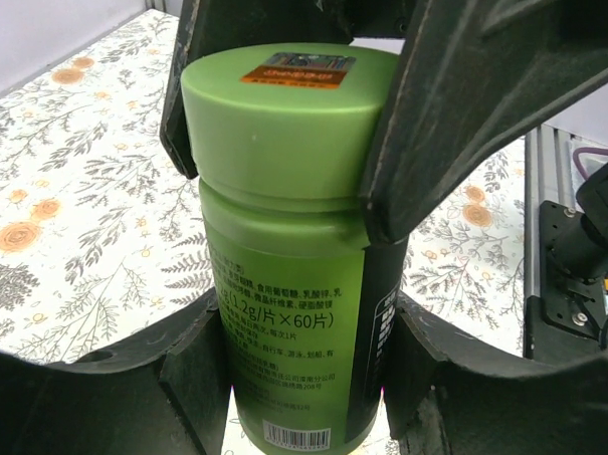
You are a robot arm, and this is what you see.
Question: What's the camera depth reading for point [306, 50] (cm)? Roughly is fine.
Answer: About 9 centimeters

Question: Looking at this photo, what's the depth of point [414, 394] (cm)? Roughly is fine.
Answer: About 9 centimeters

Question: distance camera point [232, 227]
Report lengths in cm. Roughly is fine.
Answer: About 8 centimeters

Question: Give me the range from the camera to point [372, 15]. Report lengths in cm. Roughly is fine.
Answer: About 13 centimeters

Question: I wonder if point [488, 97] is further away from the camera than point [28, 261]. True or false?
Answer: False

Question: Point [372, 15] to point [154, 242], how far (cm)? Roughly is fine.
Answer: About 35 centimeters

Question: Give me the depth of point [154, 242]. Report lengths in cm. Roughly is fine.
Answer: About 42 centimeters

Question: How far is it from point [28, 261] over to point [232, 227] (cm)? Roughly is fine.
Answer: About 40 centimeters

